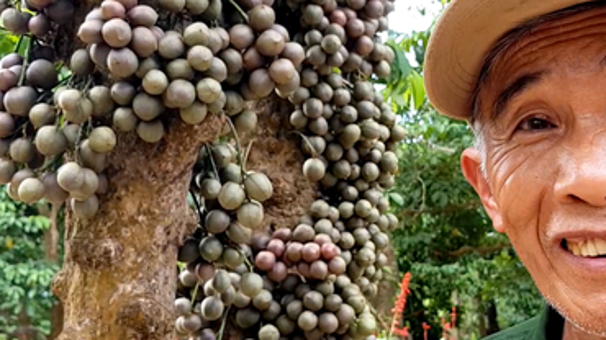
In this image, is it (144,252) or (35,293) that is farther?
(35,293)

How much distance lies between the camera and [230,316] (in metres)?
2.16

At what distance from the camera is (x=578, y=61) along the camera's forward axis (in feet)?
4.39

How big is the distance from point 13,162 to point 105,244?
226 mm

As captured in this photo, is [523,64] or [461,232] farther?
[461,232]

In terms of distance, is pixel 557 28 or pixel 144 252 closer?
pixel 557 28

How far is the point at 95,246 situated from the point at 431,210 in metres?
9.26

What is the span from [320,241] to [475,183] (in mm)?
565

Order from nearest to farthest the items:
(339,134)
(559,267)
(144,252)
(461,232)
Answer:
(559,267) < (144,252) < (339,134) < (461,232)

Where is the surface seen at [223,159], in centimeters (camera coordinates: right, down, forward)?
(-16, -2, 186)

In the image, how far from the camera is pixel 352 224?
2302 millimetres

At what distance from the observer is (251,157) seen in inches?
90.2

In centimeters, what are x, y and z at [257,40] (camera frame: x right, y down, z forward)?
(-8, -24, 168)

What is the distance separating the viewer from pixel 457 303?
12.7m

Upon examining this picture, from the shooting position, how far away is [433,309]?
40.8 ft

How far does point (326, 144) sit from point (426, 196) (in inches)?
331

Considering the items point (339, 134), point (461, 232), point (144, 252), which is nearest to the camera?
point (144, 252)

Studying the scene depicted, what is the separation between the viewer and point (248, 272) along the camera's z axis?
6.44ft

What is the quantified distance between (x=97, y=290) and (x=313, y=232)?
680 mm

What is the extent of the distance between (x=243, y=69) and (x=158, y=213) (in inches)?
12.1

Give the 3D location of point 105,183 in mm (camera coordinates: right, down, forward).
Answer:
(-336, 25, 1601)

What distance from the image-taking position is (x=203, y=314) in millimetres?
2129

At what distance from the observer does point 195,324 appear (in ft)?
7.07
